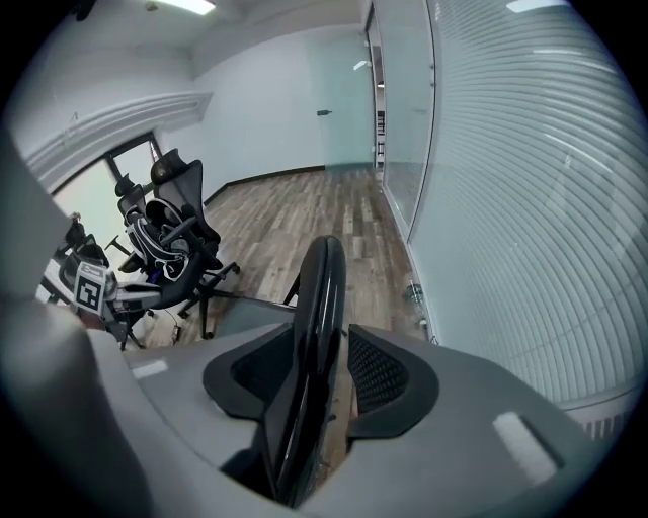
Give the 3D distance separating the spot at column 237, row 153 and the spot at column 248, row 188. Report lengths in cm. Approximately 73.2 cm.
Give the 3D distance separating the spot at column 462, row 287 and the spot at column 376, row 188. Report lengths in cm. Approximately 168.4 cm.
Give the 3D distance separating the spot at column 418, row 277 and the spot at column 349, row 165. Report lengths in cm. Approximately 226.8 cm.
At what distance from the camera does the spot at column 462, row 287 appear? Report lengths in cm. Approximately 47.6 cm.
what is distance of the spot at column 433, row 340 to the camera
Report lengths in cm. Approximately 62.4 cm.
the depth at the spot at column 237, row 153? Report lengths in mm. Approximately 2319 mm.
